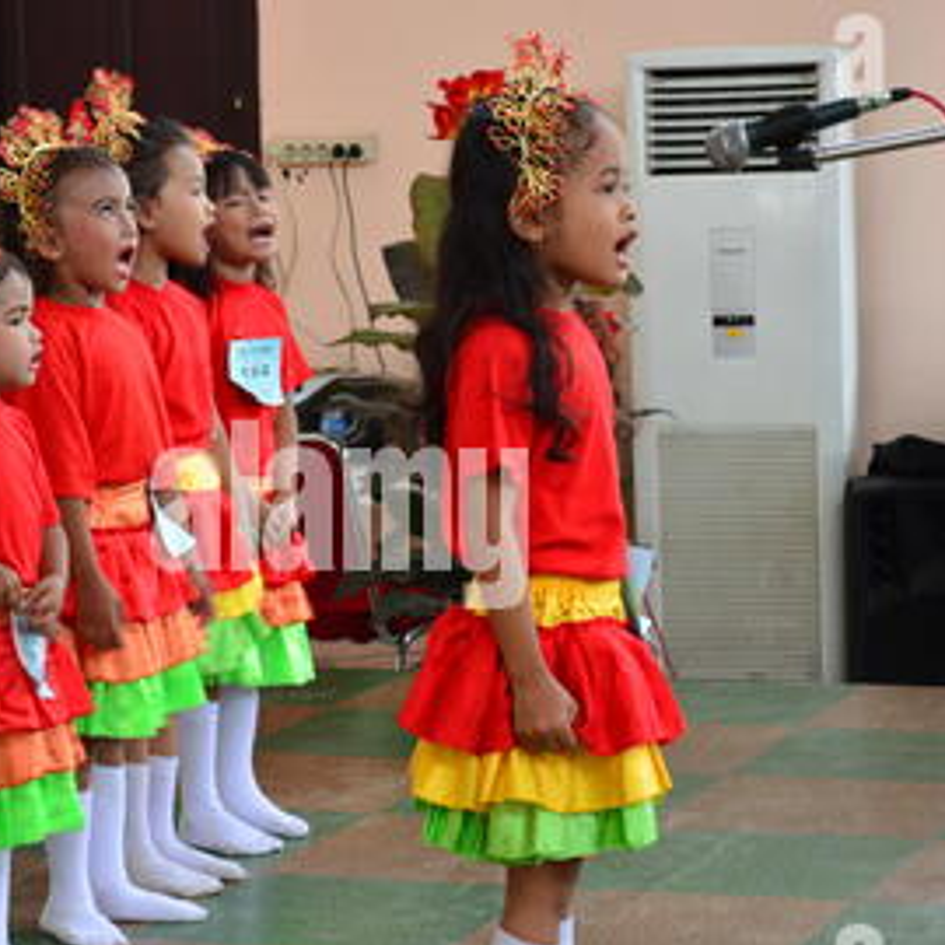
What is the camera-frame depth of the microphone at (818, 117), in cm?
263.1
